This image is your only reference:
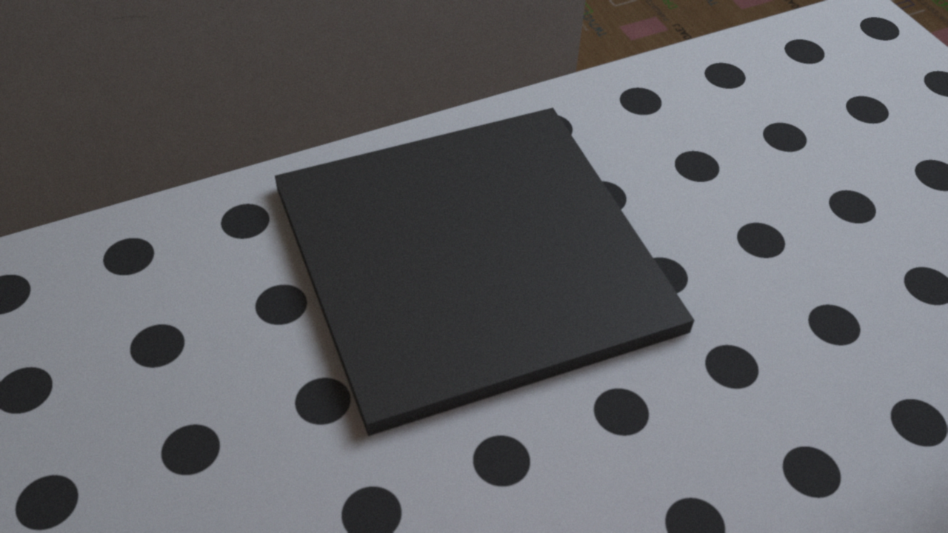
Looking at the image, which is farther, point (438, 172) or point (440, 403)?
point (438, 172)

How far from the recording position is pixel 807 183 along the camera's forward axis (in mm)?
297

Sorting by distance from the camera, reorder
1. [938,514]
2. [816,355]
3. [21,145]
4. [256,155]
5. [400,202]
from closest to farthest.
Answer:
1. [938,514]
2. [816,355]
3. [400,202]
4. [21,145]
5. [256,155]

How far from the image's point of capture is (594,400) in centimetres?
24.5

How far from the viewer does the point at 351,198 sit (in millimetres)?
280

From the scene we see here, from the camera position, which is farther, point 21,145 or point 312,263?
point 21,145

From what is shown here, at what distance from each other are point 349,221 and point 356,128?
12.81 inches

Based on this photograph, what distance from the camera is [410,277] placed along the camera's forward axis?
0.262m

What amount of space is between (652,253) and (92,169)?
36.1 cm

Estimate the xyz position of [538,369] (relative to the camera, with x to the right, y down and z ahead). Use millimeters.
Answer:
(16, 25, 244)

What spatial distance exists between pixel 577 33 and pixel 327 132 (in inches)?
6.61

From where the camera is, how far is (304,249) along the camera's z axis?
267mm

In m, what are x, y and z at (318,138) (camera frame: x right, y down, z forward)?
(-0.092, -0.076, 0.583)

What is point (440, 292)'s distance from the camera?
10.19 inches

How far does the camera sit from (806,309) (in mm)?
266

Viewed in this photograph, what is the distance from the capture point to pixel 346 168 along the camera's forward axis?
288mm

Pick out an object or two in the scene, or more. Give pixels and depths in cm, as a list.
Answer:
- tile (473, 266): 26.5 cm

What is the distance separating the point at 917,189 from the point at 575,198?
0.347 ft
